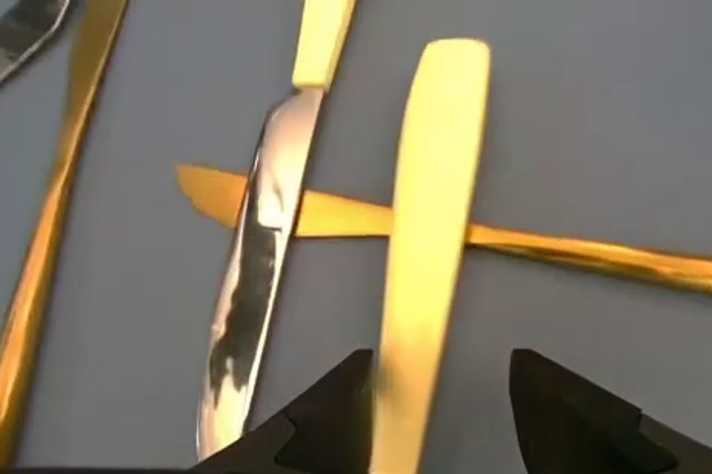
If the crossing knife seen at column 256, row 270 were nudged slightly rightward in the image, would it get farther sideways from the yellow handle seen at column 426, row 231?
No

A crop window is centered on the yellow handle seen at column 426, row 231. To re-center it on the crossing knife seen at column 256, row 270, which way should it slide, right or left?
Left

